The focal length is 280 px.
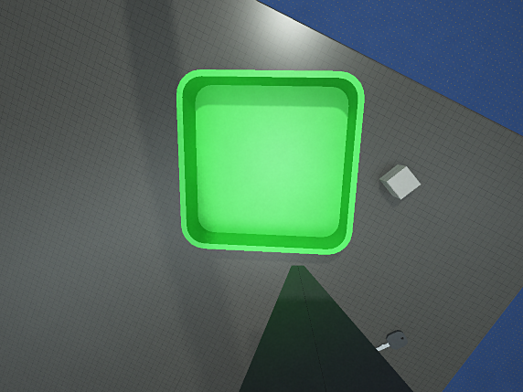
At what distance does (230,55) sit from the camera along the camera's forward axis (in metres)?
0.34

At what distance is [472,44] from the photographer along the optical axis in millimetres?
1039

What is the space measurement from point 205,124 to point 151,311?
28.6 cm

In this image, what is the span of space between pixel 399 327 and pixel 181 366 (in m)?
0.33

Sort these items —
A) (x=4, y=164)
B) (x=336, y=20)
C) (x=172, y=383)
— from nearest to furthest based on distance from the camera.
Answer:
(x=4, y=164) < (x=172, y=383) < (x=336, y=20)

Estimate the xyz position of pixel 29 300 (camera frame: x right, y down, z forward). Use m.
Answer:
(-0.353, 0.160, 0.426)

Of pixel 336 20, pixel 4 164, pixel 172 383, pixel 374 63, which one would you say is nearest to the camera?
pixel 374 63

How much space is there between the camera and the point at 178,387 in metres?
0.43

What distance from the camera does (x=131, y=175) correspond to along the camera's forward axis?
37.6 centimetres

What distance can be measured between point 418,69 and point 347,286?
1.05 meters

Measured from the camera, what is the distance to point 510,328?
4.017 ft

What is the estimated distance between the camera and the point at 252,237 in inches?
14.19

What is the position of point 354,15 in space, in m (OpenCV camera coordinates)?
(0.356, -0.687, 1.057)

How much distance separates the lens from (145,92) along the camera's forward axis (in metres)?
0.35

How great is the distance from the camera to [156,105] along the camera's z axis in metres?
0.36

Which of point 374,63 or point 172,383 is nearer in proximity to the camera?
point 374,63

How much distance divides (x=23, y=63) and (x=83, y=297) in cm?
32.8

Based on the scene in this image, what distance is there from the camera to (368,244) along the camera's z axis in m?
0.36

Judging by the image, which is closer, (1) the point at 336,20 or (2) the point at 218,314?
(2) the point at 218,314

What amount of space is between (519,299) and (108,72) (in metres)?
1.71

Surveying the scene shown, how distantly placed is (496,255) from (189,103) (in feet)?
1.43

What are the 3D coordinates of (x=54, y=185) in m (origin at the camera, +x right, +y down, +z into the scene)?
(-0.286, -0.015, 0.388)
